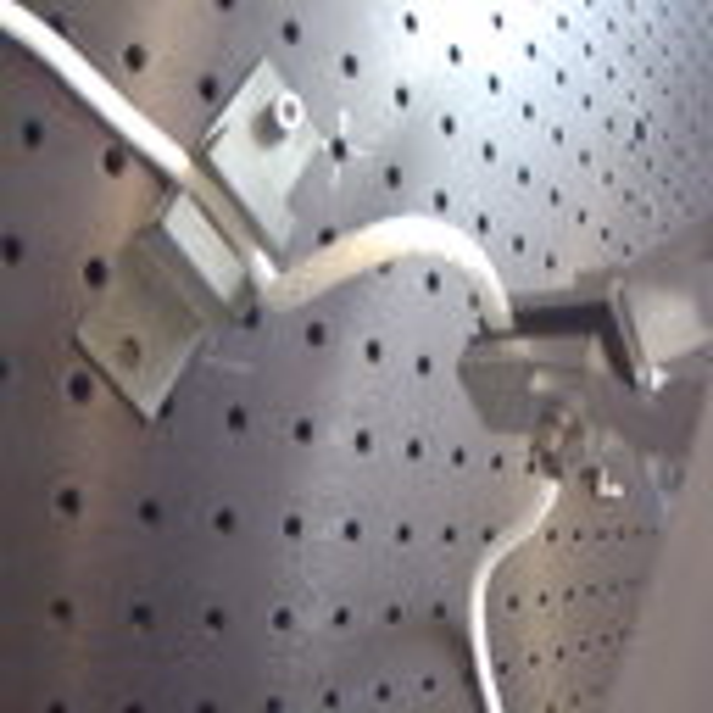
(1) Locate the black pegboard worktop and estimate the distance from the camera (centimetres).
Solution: x=337, y=531, 20 centimetres
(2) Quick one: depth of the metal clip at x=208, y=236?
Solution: 14 centimetres.
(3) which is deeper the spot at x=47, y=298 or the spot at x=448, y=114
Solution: The spot at x=448, y=114.
